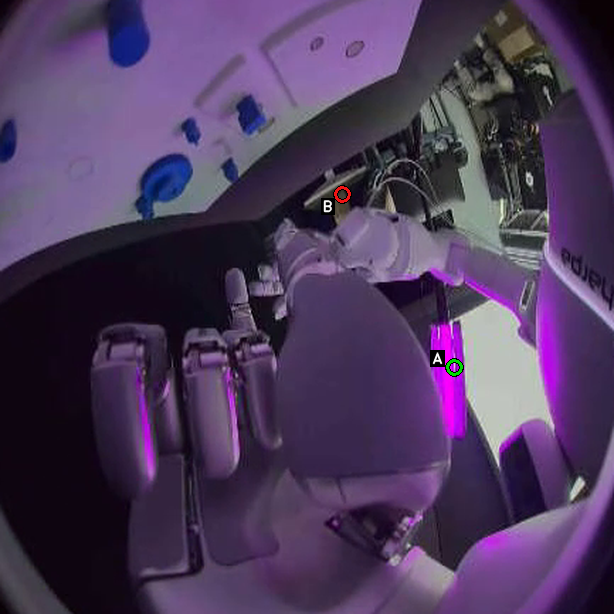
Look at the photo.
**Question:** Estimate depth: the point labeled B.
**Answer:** ~74.8 inches

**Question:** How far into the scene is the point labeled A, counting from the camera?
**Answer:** ~22.7 inches

